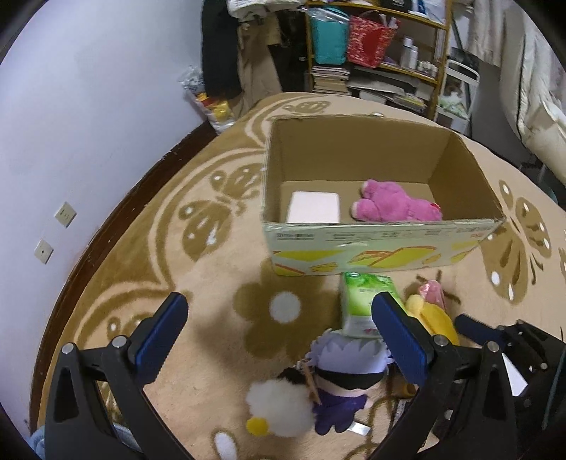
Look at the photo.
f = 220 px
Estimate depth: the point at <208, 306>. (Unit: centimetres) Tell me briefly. 22.1 cm from the camera.
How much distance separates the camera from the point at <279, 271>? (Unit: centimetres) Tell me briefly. Estimated at 22.7 cm.
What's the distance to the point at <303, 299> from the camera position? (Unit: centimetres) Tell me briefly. Around 22.3 cm.
